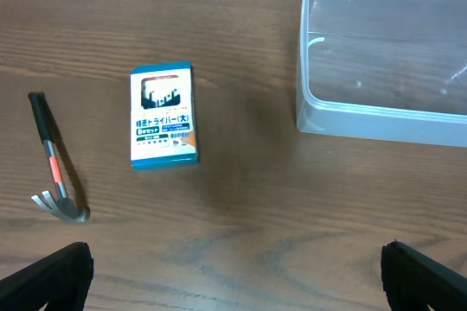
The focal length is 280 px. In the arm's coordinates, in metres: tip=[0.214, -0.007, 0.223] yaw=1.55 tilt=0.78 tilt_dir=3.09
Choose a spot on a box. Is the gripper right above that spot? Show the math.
Box: pixel (163, 143)
Where the gripper would land: (237, 251)
Gap right in the image ≈ -0.089 m
Gap up in the image ≈ 0.120 m
Image right, in the arm's axes = (cos(yaw), sin(yaw)) = (cos(1.55), sin(1.55)) = (0.021, 1.000)
Image up, in the arm's axes = (-sin(yaw), cos(yaw)) = (-1.000, 0.021)
Move = gap right × image right + gap up × image up = -0.089 × (0.021, 1.000) + 0.120 × (-1.000, 0.021) = (-0.122, -0.086) m
New position = tip + move = (0.214, -0.007) + (-0.122, -0.086) = (0.092, -0.093) m
Length of the move = √((-0.122)² + (-0.086)²) = 0.149 m
Lined up (within 0.02 m)? 0.149 ≥ 0.02, so no
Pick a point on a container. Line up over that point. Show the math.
Container: pixel (410, 61)
Where the gripper would land: (237, 251)
Gap right in the image ≈ 0.244 m
Gap up in the image ≈ 0.261 m
Image right, in the arm's axes = (cos(yaw), sin(yaw)) = (cos(1.55), sin(1.55)) = (0.021, 1.000)
Image up, in the arm's axes = (-sin(yaw), cos(yaw)) = (-1.000, 0.021)
Move = gap right × image right + gap up × image up = 0.244 × (0.021, 1.000) + 0.261 × (-1.000, 0.021) = (-0.256, 0.249) m
New position = tip + move = (0.214, -0.007) + (-0.256, 0.249) = (-0.042, 0.242) m
Length of the move = √((-0.256)² + 0.249²) = 0.357 m
Lined up to begin with (within 0.02 m)? 0.357 ≥ 0.02, so no
